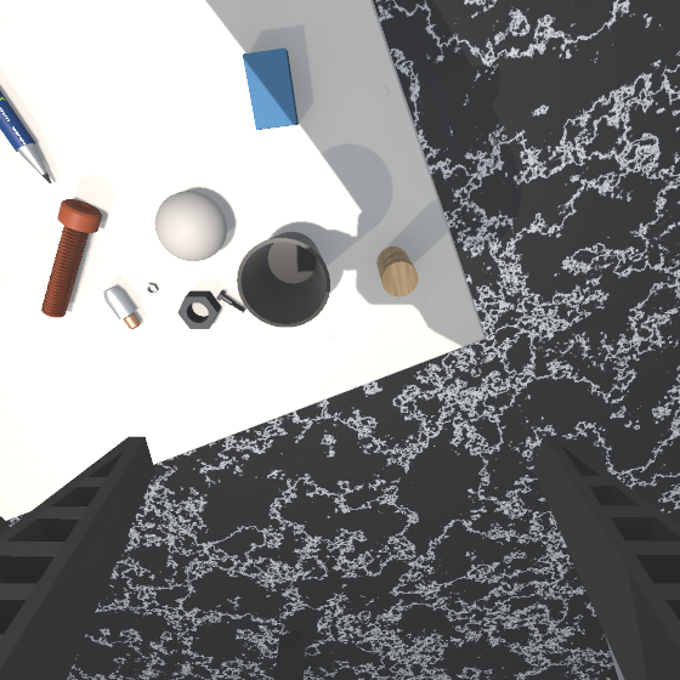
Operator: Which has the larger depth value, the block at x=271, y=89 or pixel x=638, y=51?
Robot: Pixel x=638, y=51.
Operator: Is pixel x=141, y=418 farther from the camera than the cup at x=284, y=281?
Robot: Yes.
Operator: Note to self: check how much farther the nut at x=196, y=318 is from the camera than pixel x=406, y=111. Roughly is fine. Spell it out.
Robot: Six centimetres.
